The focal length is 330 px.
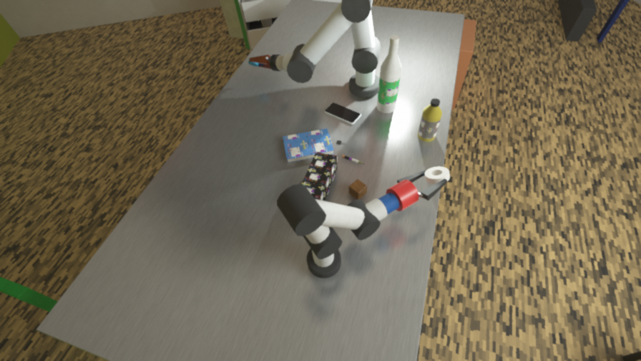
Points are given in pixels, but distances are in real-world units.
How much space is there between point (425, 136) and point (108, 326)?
3.764 feet

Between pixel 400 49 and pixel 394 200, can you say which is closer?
pixel 394 200

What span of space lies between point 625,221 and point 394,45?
1.787 meters

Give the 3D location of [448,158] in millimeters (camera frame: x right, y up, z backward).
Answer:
(854, 146, -2232)

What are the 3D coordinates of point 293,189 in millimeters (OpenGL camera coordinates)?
(-56, -19, -695)

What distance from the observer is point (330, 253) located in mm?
846

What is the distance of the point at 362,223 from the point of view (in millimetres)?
860

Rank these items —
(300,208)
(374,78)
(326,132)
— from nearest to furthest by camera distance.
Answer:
(300,208), (326,132), (374,78)

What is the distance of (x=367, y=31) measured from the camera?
120.9cm

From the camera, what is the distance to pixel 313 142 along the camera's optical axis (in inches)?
48.75

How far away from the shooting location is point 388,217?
1.051 meters

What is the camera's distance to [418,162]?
1.176 metres

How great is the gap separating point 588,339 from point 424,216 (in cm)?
120.4

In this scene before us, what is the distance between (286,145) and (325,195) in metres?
0.272

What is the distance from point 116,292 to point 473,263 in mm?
1632

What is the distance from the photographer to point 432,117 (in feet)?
3.751

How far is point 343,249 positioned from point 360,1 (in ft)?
2.656

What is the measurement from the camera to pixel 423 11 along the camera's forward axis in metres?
1.808

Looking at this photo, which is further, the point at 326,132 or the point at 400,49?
the point at 400,49

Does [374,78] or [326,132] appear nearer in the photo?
[326,132]

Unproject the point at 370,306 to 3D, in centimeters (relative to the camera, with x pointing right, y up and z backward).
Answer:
(13.3, -33.5, -89.0)

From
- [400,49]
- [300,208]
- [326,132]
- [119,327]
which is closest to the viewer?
[300,208]

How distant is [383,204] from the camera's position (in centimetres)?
90.6
